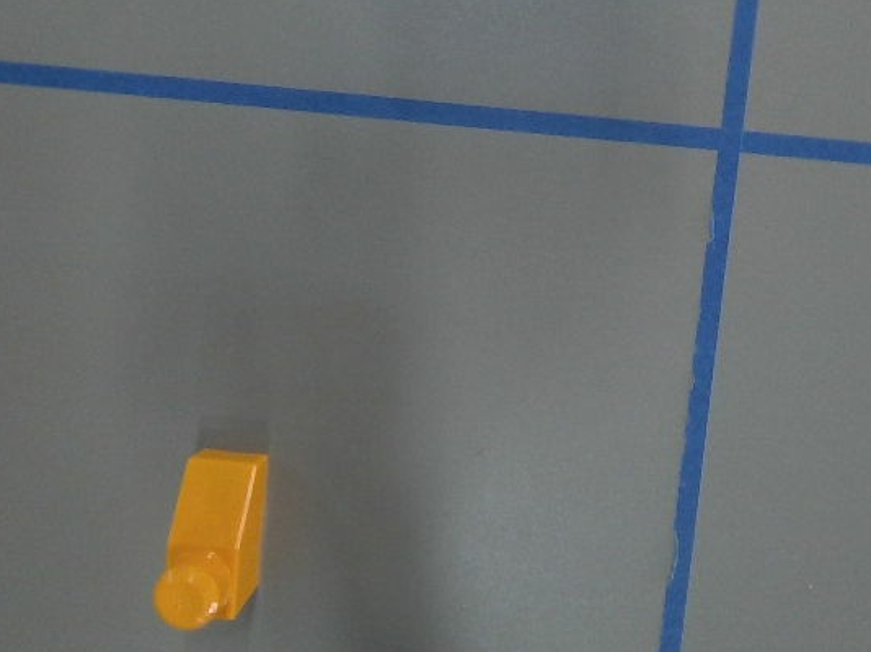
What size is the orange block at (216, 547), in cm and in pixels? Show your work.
Physical size: about 7.5 cm
Edge pixels: (196, 627), (240, 452)
Apparent size = sqrt((240 - 196)^2 + (627 - 452)^2) = 180 px
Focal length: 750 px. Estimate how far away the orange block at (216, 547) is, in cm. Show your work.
Distance = focal length * physical size / apparent size = 750 * 7.5 / 180 = 31.2 cm
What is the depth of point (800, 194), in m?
0.34
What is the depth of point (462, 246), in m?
0.35
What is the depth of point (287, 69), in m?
0.34
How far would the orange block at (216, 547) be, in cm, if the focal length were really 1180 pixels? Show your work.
Distance = focal length * physical size / apparent size = 1180 * 7.5 / 180 = 49.2 cm
